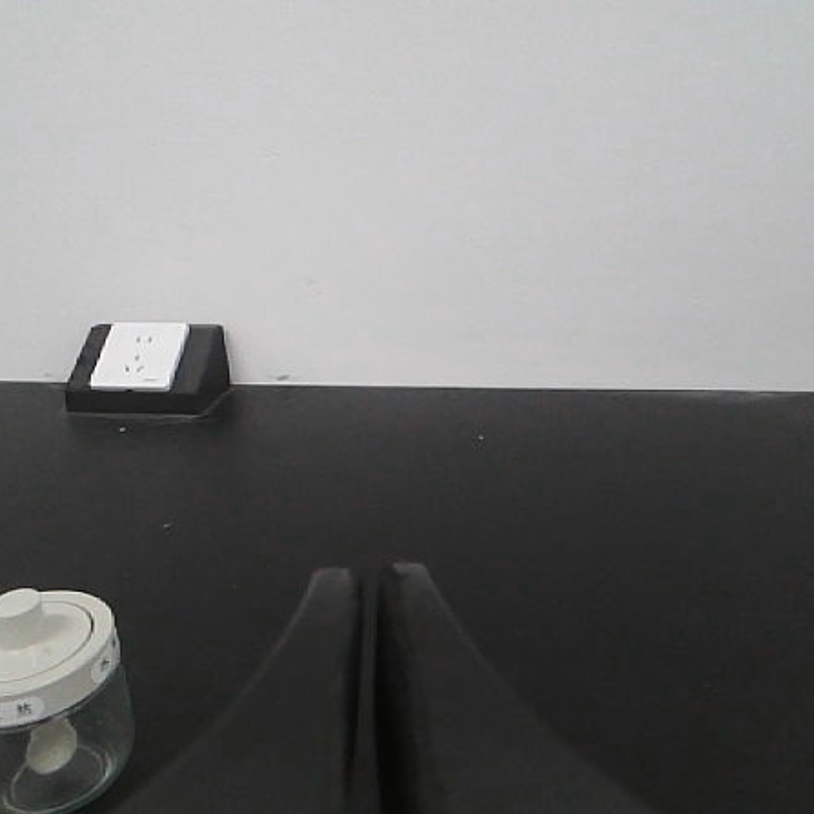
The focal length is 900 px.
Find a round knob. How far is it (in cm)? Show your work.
Location: (17, 610)
Edge pixels: (11, 590), (25, 645)
Apparent span = √((25 − 11)² + (645 − 590)²) = 57 px
True span ≈ 2.6 cm
Distance = focal length × true span / apparent span = 900 × 2.6 / 57 = 41.1 cm
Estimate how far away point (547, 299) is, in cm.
88.1
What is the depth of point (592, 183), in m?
0.83
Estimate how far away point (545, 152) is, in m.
0.82
